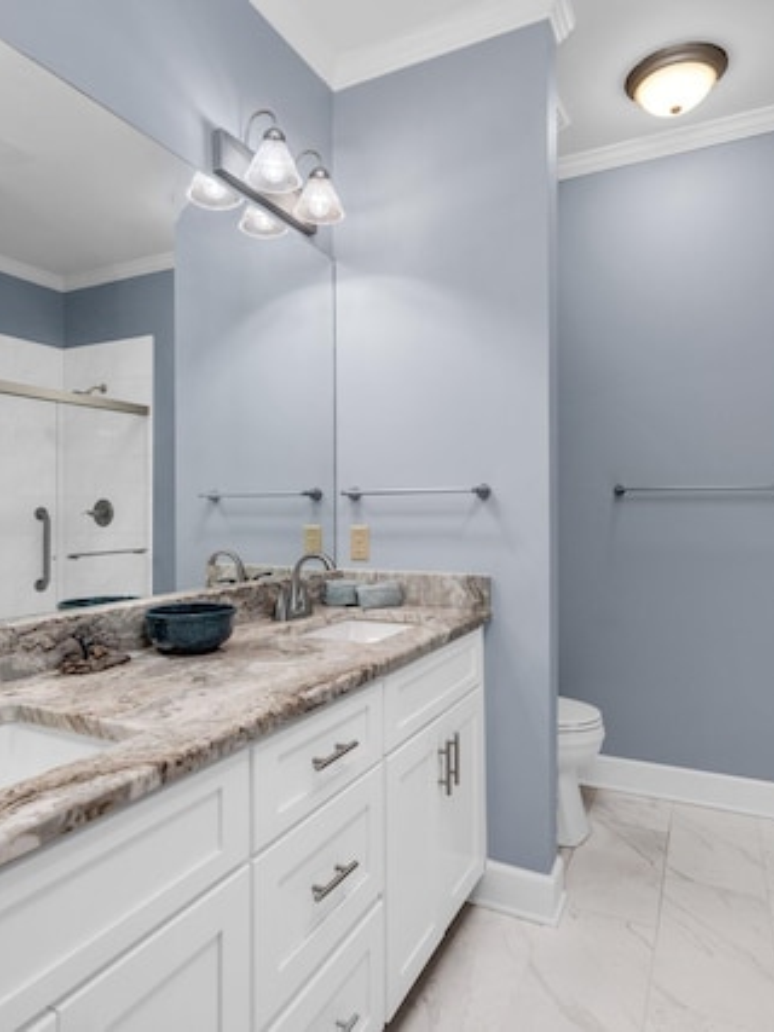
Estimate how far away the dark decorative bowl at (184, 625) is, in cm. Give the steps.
Opposite edges: (144, 630), (233, 625)
Real size ≈ 19.4 cm
Size in pixels = √((233 − 144)² + (630 − 625)²) = 89 px
Focal length ≈ 650 px
Distance from the camera = focal length × real size / size in pixels = 650 × 19.4 / 89 = 141.7 cm
